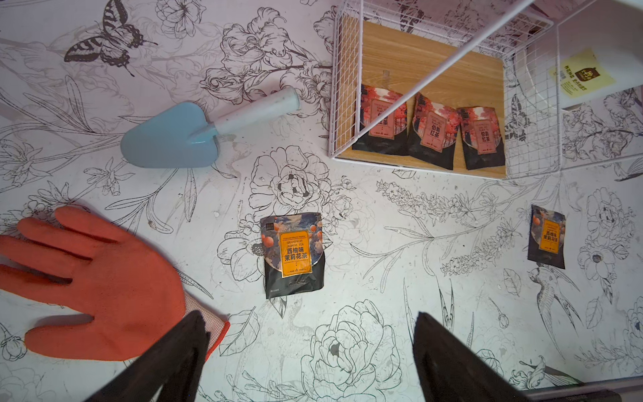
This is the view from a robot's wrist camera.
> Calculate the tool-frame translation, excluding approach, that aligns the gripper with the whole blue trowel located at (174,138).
To center the whole blue trowel located at (174,138) on the tool axis, the gripper moves 0.155 meters to the left and 0.028 meters up.
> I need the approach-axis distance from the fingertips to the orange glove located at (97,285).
Roughly 0.100 meters.
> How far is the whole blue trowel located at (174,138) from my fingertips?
The whole blue trowel located at (174,138) is 0.250 meters away.
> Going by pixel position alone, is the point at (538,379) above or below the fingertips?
In the 2D image, the point at (538,379) is below the fingertips.
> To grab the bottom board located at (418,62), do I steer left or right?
The answer is right.
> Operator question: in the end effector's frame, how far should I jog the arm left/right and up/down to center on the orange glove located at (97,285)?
In the gripper's frame, pointing the fingers straight at the orange glove located at (97,285) calls for a shift of 0.211 meters to the left and 0.086 meters down.
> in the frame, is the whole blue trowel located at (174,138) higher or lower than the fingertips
The whole blue trowel located at (174,138) is higher in the frame.
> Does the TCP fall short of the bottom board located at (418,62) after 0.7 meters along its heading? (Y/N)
N
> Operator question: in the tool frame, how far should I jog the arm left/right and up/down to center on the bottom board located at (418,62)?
The alignment correction needed for the bottom board located at (418,62) in the end effector's frame is 0.161 meters to the right and 0.105 meters up.
